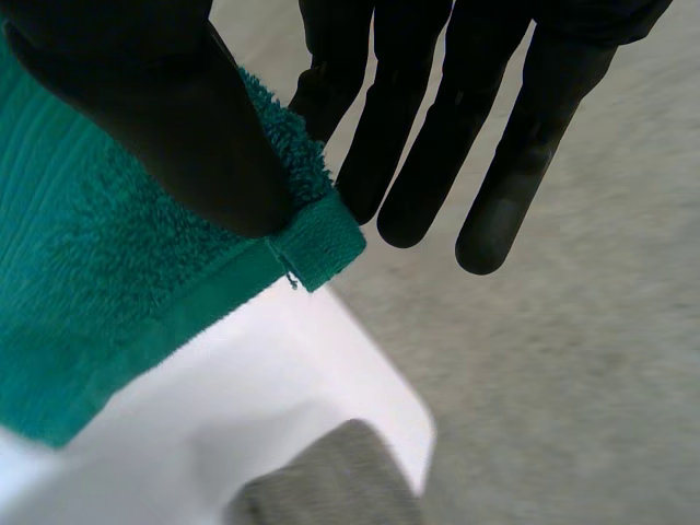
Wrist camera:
Question: I'm checking: the point at (638, 331) further than 30 inches from the camera?
Answer: no

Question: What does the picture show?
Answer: A black robotic hand pinches the corner of a teal towel above a white container.

Question: Is distance camera to the point at (337, 375) smaller than 50 inches?
Answer: yes

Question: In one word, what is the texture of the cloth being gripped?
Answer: Fluffy

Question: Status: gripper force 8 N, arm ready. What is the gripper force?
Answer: 8 N

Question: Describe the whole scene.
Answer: A black hand with several fingers reaches in from the top and holds a teal towel by its hemmed corner. Below it is a white container with a piece of grey fabric at the bottom of the view. The background is a blurry, mottled grey surface.

